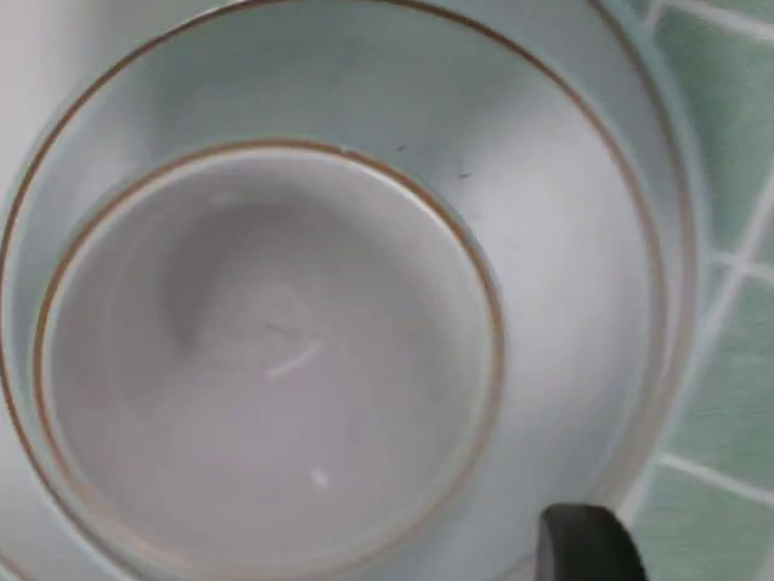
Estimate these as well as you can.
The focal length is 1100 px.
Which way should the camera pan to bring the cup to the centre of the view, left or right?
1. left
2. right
1.
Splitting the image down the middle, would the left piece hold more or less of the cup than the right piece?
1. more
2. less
1.
